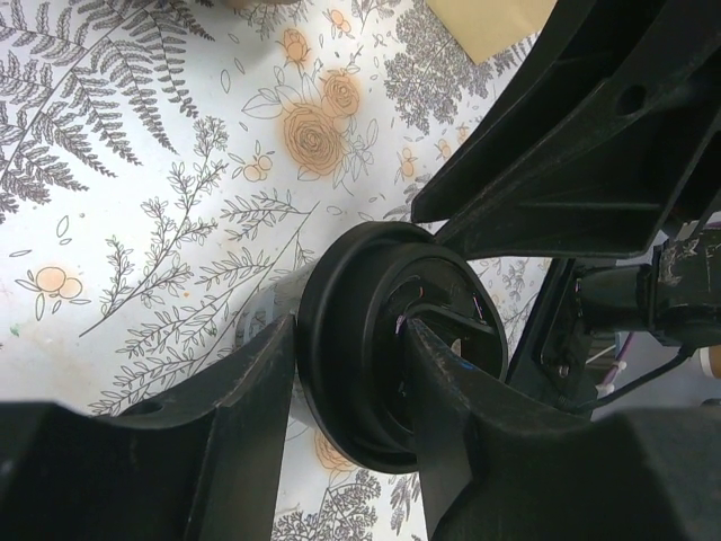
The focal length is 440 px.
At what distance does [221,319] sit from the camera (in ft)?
0.71

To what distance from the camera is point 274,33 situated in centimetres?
25.3

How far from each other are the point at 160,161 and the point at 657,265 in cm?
38.3

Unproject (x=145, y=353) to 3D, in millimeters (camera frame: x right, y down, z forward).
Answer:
(-91, 35, 194)

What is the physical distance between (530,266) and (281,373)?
0.33 m

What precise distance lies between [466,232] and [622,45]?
0.279 ft

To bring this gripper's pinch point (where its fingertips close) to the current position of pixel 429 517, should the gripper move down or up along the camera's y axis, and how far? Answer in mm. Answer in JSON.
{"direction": "down", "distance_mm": 32}

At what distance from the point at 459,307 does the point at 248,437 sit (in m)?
0.11

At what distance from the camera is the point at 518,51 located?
1.391ft

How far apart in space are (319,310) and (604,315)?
359 mm

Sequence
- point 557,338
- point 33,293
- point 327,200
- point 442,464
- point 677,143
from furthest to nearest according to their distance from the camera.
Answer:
point 557,338
point 327,200
point 33,293
point 677,143
point 442,464

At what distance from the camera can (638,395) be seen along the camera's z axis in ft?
1.68

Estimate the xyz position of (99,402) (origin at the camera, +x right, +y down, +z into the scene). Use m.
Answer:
(-0.104, 0.053, 0.181)

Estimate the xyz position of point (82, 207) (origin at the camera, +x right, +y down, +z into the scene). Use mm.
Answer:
(-113, -28, 184)

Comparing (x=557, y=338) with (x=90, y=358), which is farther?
(x=557, y=338)

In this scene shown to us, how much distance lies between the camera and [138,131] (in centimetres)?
20.1

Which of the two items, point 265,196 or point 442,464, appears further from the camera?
point 265,196

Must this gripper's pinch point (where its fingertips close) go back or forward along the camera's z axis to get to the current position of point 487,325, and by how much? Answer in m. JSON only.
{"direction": "forward", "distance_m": 0.020}

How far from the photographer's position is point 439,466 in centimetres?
8.0

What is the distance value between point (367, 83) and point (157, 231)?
6.84 inches

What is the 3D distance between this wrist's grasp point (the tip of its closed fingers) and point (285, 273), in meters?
0.10

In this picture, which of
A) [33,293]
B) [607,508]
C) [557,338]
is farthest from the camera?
[557,338]

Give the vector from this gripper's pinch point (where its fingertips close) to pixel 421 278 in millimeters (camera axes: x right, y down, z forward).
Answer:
(26, -17, 4)

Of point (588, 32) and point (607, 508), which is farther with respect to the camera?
point (588, 32)

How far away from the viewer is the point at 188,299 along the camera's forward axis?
207 mm

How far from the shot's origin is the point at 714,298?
12.54 inches

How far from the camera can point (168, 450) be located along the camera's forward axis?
0.05 m
